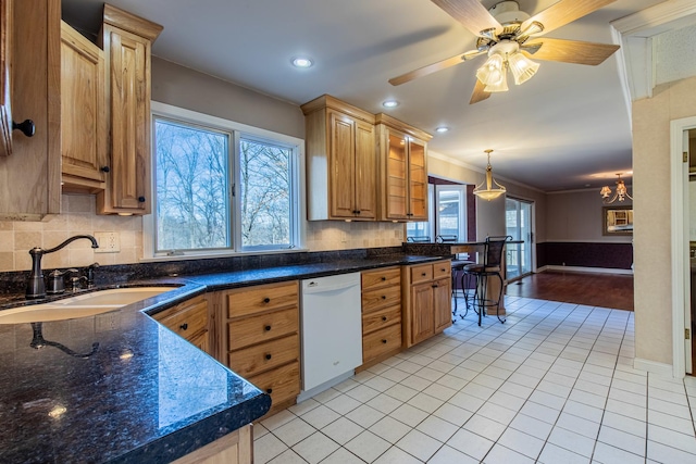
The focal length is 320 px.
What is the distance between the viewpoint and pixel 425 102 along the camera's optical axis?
297cm

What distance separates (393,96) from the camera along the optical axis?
2846mm

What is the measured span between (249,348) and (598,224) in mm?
10374

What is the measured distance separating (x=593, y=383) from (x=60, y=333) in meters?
3.29

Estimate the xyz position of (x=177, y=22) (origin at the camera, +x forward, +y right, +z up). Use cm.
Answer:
(182, -98, 121)

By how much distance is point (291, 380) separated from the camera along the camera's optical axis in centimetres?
217

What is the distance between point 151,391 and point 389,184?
123 inches

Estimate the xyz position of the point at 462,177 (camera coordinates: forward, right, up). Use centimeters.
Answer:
(558, 203, 96)

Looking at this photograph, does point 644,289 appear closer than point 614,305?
Yes

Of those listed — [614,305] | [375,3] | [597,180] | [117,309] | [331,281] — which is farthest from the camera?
[597,180]

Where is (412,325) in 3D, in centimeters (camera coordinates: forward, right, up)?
(307, 63, -91)

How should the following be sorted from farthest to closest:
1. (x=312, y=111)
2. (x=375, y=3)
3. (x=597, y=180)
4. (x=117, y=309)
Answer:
1. (x=597, y=180)
2. (x=312, y=111)
3. (x=375, y=3)
4. (x=117, y=309)

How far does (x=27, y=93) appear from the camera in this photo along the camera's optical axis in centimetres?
76

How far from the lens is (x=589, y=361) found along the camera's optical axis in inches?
113

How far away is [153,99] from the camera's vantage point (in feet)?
7.02

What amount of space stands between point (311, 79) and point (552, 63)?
180 cm

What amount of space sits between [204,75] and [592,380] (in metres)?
3.84

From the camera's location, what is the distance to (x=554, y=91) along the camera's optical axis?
2768mm

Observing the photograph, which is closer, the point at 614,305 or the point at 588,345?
the point at 588,345

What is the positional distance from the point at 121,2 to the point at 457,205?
5.33m

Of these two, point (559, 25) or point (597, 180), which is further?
point (597, 180)

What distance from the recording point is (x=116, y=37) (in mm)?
1747

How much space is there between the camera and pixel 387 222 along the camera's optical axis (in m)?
3.91
